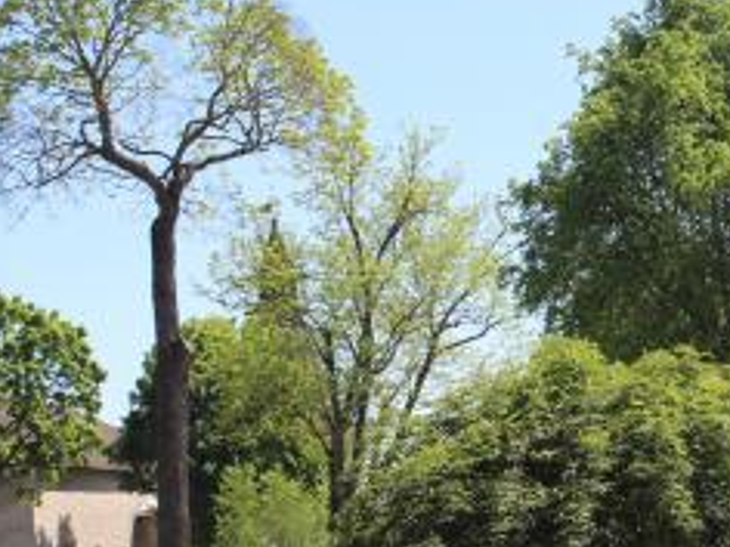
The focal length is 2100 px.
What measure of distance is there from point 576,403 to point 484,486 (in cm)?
126

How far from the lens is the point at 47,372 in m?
60.3

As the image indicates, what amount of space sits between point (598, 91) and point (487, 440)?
21.6 metres

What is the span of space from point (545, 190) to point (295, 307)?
221 inches

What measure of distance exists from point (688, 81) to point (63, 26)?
41.8ft

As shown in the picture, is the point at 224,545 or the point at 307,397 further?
the point at 224,545

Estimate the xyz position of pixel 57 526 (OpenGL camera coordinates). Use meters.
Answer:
(-9.48, -7.85, -66.49)

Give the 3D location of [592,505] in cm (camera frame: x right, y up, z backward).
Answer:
(194, -199, -1790)

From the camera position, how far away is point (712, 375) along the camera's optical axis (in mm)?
19580

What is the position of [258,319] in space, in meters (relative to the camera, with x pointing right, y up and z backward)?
(-2.12, -0.93, -42.55)

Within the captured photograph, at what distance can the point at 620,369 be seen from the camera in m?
19.6

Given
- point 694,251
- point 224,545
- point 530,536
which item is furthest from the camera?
point 224,545

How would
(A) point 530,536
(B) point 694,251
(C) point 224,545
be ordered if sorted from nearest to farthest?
(A) point 530,536
(B) point 694,251
(C) point 224,545

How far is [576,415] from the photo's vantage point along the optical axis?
1893cm

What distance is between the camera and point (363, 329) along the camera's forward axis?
41.6 meters

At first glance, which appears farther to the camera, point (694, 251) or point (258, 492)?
point (258, 492)

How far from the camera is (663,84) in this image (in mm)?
37695

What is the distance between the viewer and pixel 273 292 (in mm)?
42033

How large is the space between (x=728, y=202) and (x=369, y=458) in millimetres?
8012

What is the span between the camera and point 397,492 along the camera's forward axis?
19.1m

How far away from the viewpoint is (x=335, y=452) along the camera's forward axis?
41376mm

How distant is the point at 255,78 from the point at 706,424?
13517mm

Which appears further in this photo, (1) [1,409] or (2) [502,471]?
(1) [1,409]
